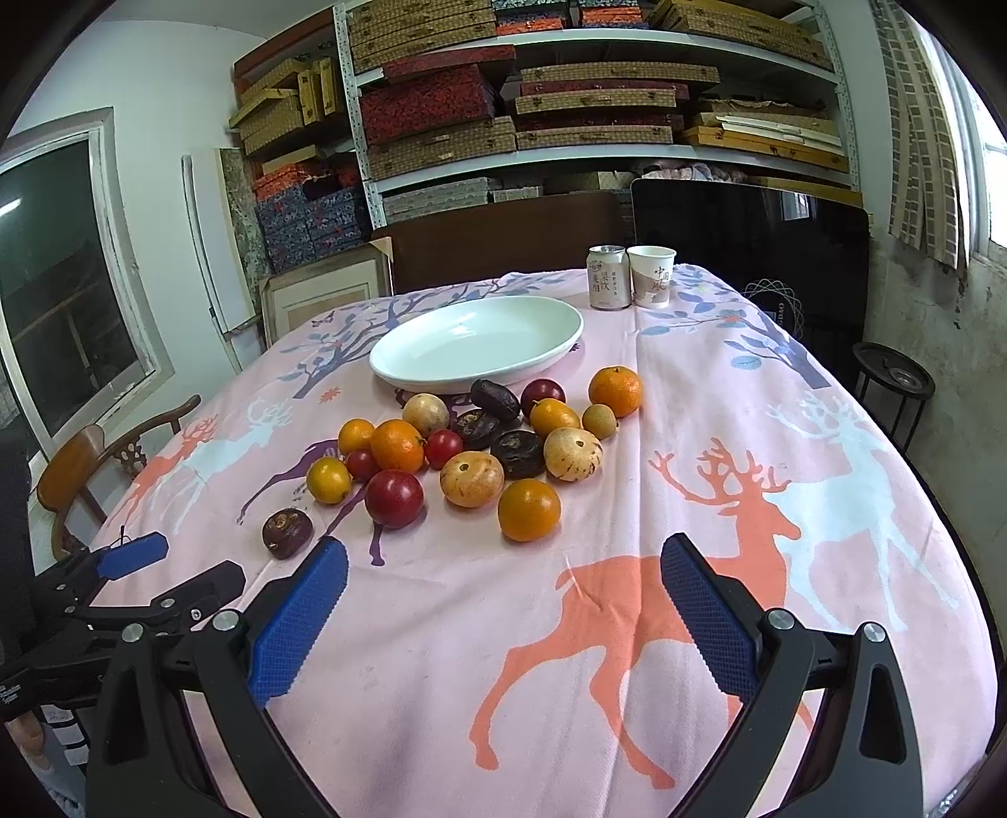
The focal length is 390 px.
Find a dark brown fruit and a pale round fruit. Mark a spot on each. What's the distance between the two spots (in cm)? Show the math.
Dark brown fruit: at (488, 396), depth ≈ 32.2 cm
Pale round fruit: at (571, 450), depth ≈ 25.8 cm
Gap in the image plane ≈ 7.2 cm
Depth gap = 32.2 − 25.8 = 6.4 cm
Distance = √(gap in the image plane² + depth gap²) = √(7.2² + 6.4²) = 9.6 cm
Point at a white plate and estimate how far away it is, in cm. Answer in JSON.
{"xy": [505, 339], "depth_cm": 49.0}
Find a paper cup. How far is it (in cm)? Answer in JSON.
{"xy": [652, 262], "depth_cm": 47.8}
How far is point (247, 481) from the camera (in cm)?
33.1
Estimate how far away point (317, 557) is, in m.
0.093
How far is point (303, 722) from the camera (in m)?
0.141
